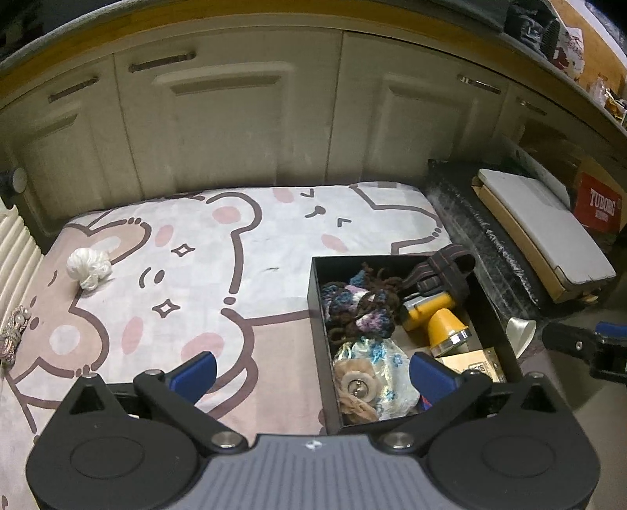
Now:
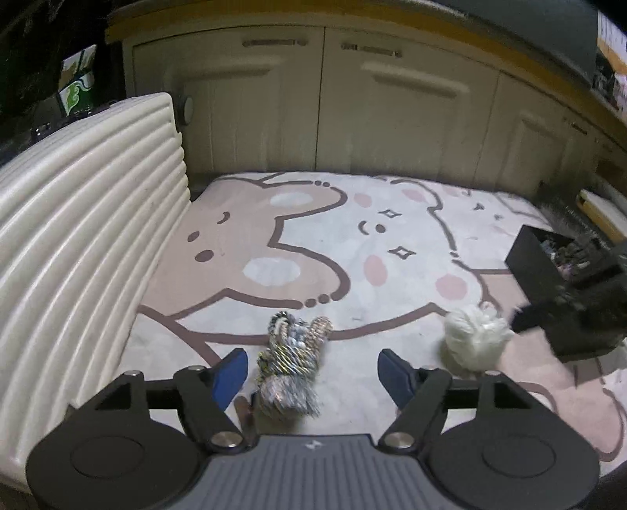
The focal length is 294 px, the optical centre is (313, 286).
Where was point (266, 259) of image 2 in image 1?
[64, 327]
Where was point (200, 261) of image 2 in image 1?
[31, 329]
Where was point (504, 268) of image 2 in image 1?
[300, 309]
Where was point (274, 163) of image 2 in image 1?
[107, 199]
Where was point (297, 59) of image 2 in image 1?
[95, 97]
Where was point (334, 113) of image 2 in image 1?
[142, 140]
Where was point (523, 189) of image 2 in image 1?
[404, 172]
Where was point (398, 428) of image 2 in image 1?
on the gripper
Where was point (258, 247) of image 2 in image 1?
[63, 313]
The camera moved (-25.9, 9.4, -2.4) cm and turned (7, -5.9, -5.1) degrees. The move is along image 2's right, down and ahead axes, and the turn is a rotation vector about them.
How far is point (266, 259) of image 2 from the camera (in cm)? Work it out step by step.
Same point in image 1: (64, 327)
Lens distortion: too large to triangulate
Estimated depth ≈ 33.8 cm
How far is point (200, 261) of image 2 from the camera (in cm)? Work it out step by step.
Same point in image 1: (31, 329)
Lens distortion: too large to triangulate
Estimated depth ≈ 33.6 cm
